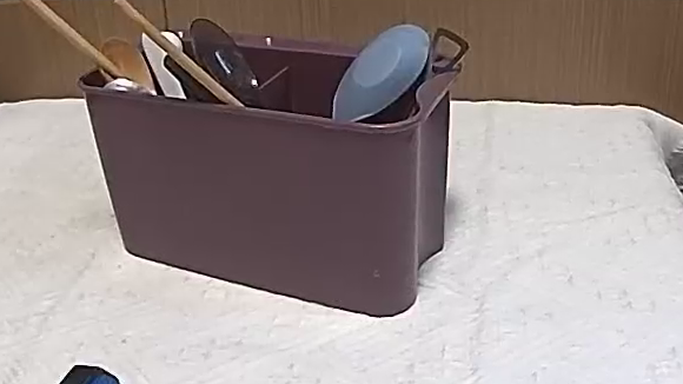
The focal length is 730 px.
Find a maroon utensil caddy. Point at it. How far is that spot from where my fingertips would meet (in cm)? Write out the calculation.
Where the fingertips would meet: at (437, 358), depth ≈ 12.9 cm
Maroon utensil caddy: at (302, 205), depth ≈ 33.5 cm
Forward = object depth − fingertip depth = 33.5 − 12.9 = 20.6 cm
Right of the fingertips ≈ -6.2 cm
Down from the fingertips ≈ -1.4 cm
Total distance = √(forward² + right² + down²) = √(20.6² + (-6.2)² + (-1.4)²) = 21.6 cm
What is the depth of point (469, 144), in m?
0.51
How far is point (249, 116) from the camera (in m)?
0.32
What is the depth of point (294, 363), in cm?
31.7
